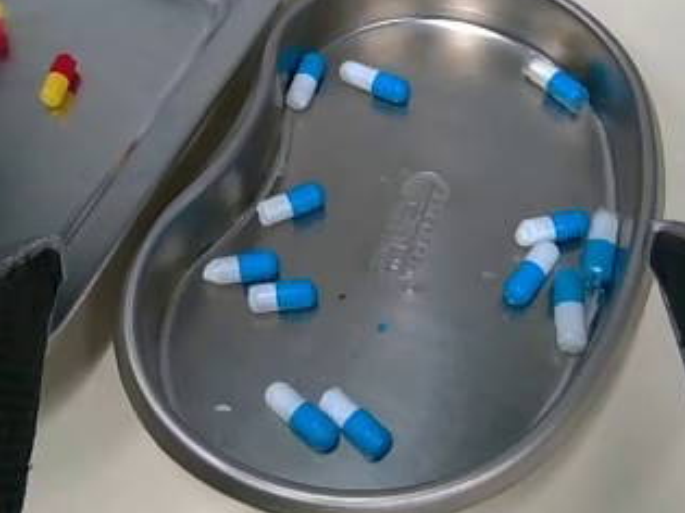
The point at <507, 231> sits 23.5 cm from the camera.
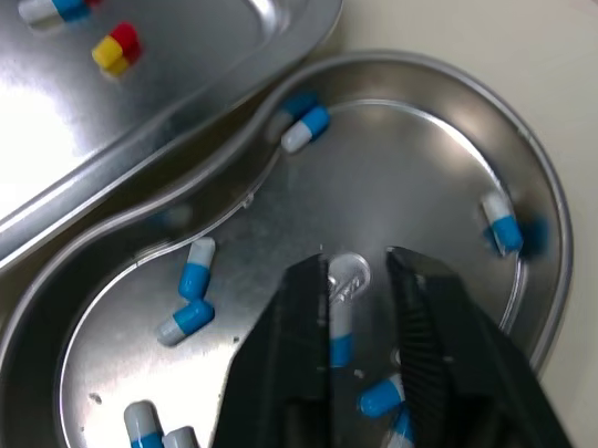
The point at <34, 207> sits 12.1 cm from the camera.
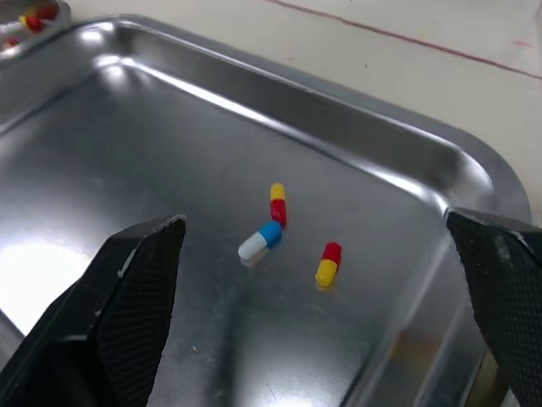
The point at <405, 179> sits 18.1 cm from the camera.
